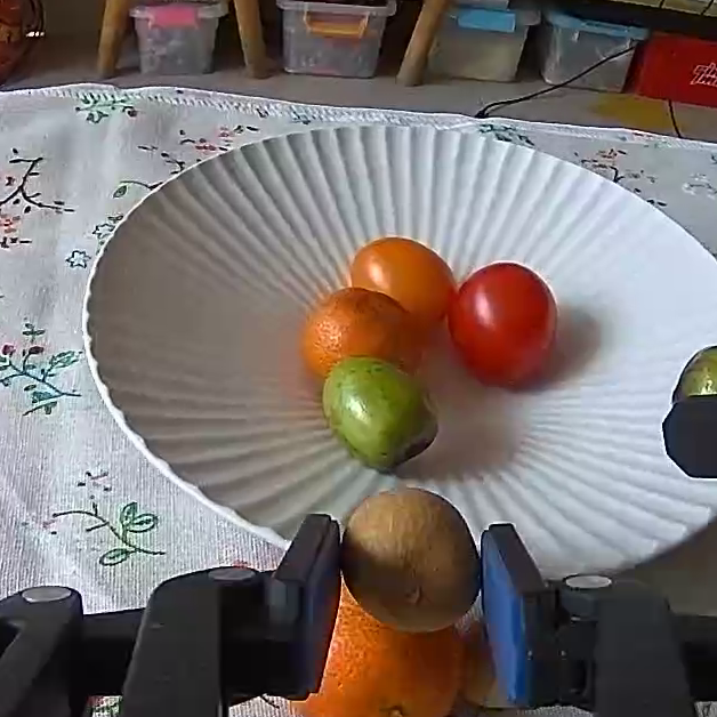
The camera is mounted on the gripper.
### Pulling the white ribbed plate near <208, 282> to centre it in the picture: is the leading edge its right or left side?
right

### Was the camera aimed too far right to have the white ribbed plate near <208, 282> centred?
yes

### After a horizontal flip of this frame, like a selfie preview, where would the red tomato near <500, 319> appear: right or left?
left

